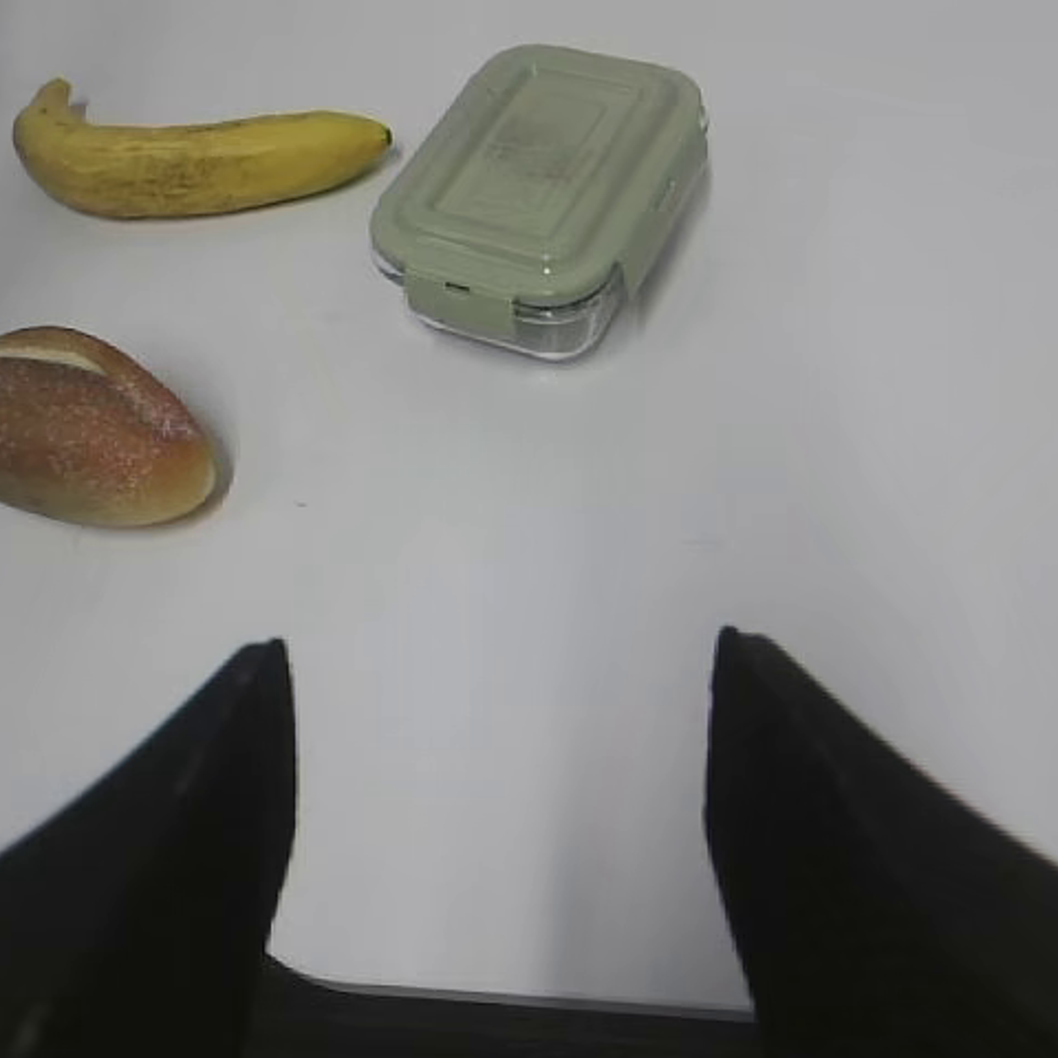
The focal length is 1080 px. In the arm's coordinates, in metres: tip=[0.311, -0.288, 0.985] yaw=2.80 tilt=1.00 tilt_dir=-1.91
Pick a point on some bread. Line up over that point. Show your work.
Bread: pixel (51, 419)
Where the gripper would land: (498, 1007)
Gap right in the picture: about -0.152 m
Gap up in the picture: about 0.182 m
Picture right, in the arm's axes = (cos(yaw), sin(yaw)) = (cos(2.80), sin(2.80)) = (-0.942, 0.335)
Picture up, in the arm's axes = (-sin(yaw), cos(yaw)) = (-0.335, -0.942)
Move = gap right * picture right + gap up * picture up = -0.152 * (-0.942, 0.335) + 0.182 * (-0.335, -0.942) = (0.082, -0.222) m
New position = tip + move = (0.311, -0.288) + (0.082, -0.222) = (0.393, -0.510) m
Length of the move = sqrt(0.082^2 + (-0.222)^2) = 0.237 m
Already lined up (within 0.02 m)? 0.237 >= 0.02, so no
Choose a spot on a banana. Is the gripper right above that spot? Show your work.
Banana: pixel (111, 170)
Where the gripper would land: (498, 1007)
Gap right in the picture: about -0.170 m
Gap up in the picture: about 0.346 m
Picture right, in the arm's axes = (cos(yaw), sin(yaw)) = (cos(2.80), sin(2.80)) = (-0.942, 0.335)
Picture up, in the arm's axes = (-sin(yaw), cos(yaw)) = (-0.335, -0.942)
Move = gap right * picture right + gap up * picture up = -0.170 * (-0.942, 0.335) + 0.346 * (-0.335, -0.942) = (0.044, -0.383) m
New position = tip + move = (0.311, -0.288) + (0.044, -0.383) = (0.355, -0.671) m
Length of the move = sqrt(0.044^2 + (-0.383)^2) = 0.386 m
Lined up (within 0.02 m)? 0.386 >= 0.02, so no
